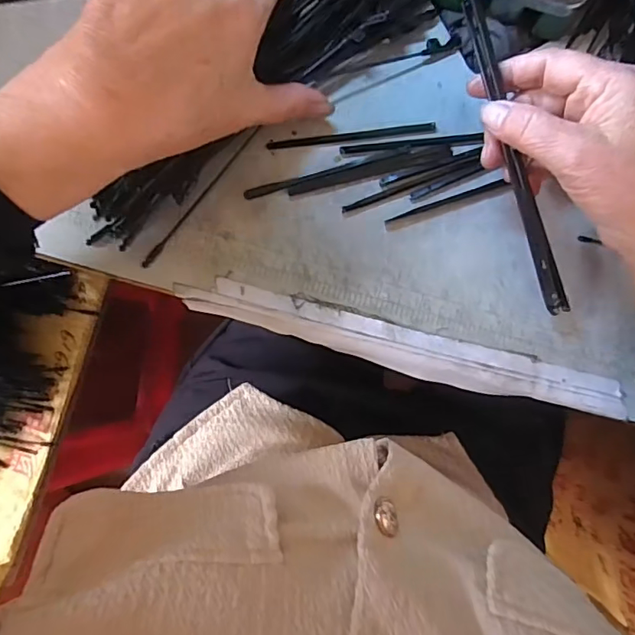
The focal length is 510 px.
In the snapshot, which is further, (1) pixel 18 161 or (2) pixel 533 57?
(2) pixel 533 57

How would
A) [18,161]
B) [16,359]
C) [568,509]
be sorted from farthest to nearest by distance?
[568,509] > [16,359] > [18,161]

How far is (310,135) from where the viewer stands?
301mm

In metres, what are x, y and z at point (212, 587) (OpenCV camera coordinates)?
(-0.039, 0.103, 0.199)

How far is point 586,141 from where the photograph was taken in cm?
22.5

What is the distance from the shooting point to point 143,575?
0.650 ft

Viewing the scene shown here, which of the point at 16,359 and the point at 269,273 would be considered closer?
the point at 269,273

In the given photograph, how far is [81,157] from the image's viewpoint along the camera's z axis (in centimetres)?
22.2

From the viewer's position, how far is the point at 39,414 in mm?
509

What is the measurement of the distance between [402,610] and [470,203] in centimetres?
21.7

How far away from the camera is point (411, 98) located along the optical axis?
0.303 m

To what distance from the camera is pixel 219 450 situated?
1.231ft

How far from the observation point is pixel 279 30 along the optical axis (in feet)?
0.956

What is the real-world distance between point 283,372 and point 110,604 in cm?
27.1

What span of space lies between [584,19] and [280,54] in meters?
0.188

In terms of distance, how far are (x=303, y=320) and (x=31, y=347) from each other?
1.140 feet

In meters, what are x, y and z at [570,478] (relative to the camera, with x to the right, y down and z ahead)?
(0.355, 0.225, 0.699)

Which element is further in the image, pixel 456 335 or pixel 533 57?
pixel 456 335

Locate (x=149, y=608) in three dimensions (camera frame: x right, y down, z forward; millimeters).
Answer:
(-60, 105, 190)

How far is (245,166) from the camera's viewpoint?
0.976ft

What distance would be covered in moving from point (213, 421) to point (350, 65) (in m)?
0.269

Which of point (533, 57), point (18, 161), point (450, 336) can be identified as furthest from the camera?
point (450, 336)

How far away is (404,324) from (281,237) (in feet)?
0.288
